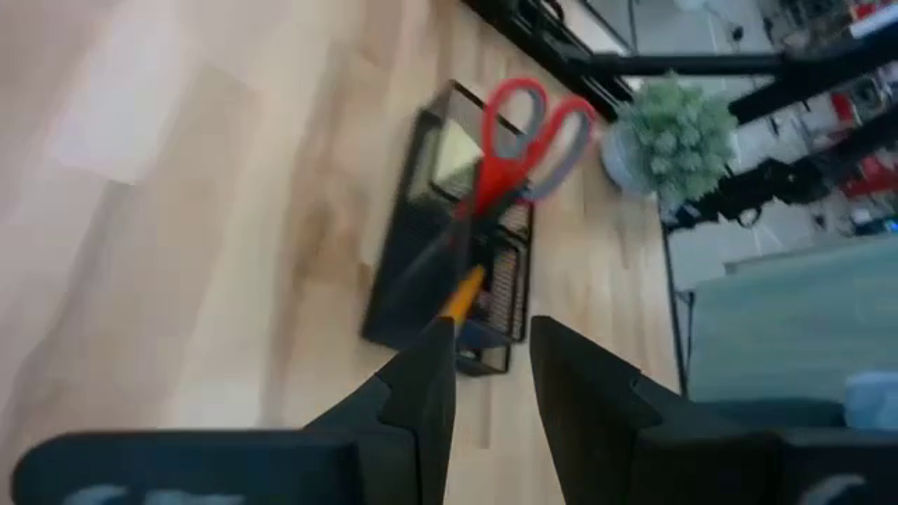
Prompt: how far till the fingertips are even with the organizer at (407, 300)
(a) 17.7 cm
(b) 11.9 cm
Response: (a)

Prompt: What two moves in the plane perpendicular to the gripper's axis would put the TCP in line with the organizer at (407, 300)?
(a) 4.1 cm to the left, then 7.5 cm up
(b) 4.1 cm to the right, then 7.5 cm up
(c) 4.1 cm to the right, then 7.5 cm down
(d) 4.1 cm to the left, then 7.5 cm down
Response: (d)

